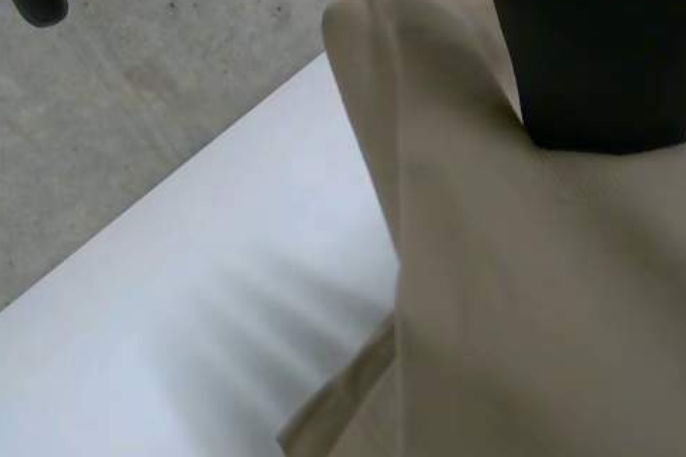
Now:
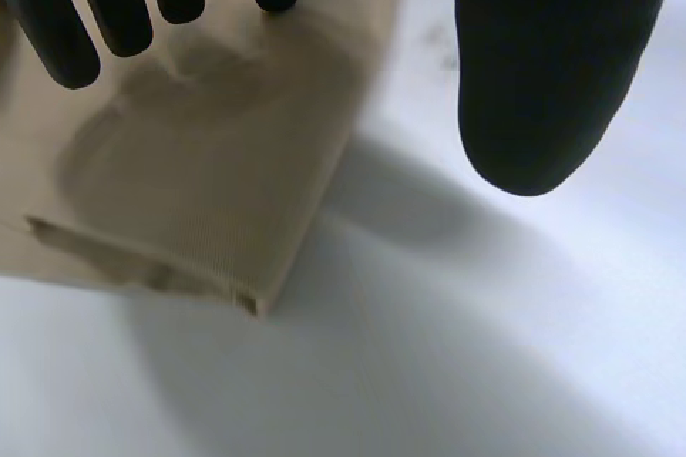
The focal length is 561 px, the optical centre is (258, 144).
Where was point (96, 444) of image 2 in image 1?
out of view
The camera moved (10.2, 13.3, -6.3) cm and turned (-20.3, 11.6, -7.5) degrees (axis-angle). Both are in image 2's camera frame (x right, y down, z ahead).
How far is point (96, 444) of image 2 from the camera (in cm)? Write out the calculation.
Match in image 1: out of view, so can't triangulate
Estimated depth ≈ 28.2 cm
